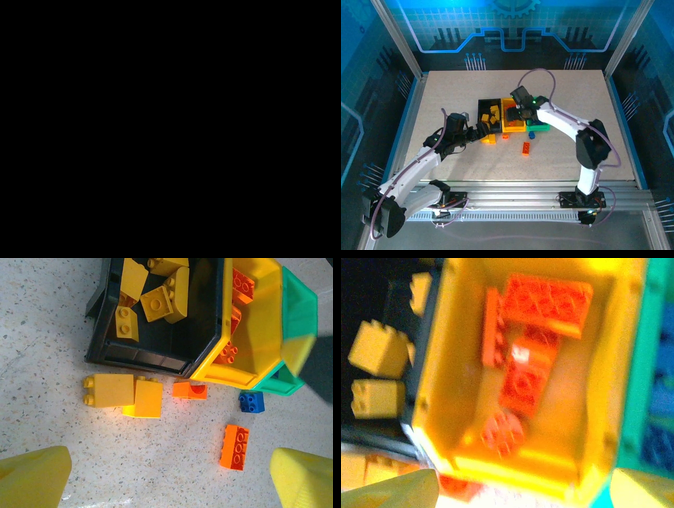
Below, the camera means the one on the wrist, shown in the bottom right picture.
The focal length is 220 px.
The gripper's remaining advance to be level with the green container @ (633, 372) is 0.05 meters.
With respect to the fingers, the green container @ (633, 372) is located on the right.
